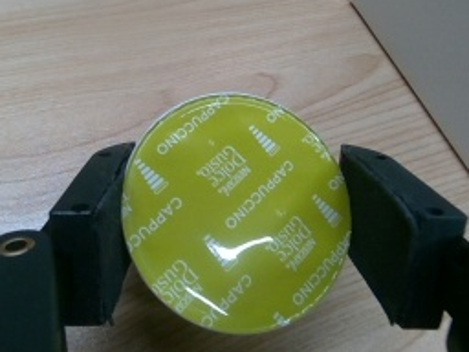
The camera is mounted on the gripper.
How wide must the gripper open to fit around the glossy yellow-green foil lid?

4.5 cm

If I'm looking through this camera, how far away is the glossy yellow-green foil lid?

7.5 cm

